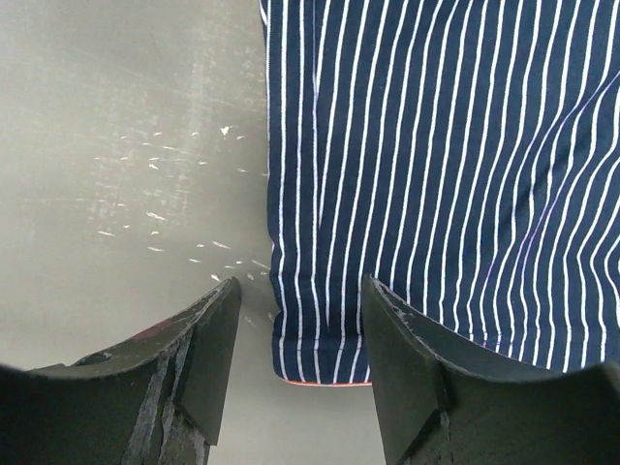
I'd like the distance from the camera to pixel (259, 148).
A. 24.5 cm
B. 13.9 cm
B
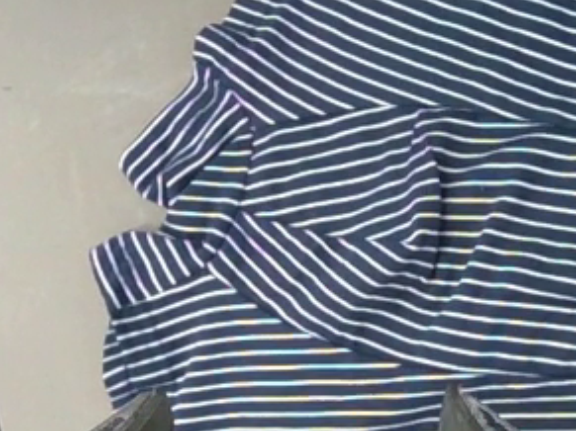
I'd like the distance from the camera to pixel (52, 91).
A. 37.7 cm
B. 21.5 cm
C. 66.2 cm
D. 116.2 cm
A
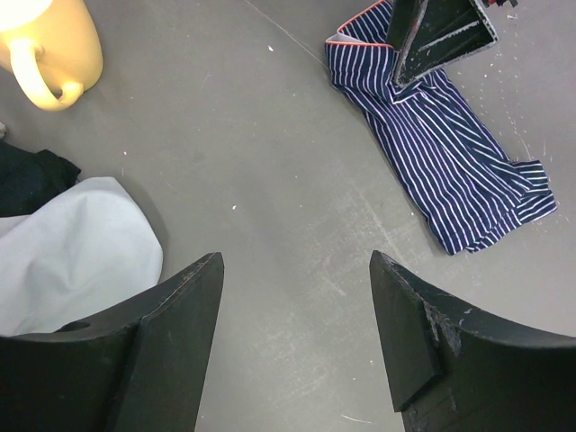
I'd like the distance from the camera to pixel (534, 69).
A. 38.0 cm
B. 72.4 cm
A
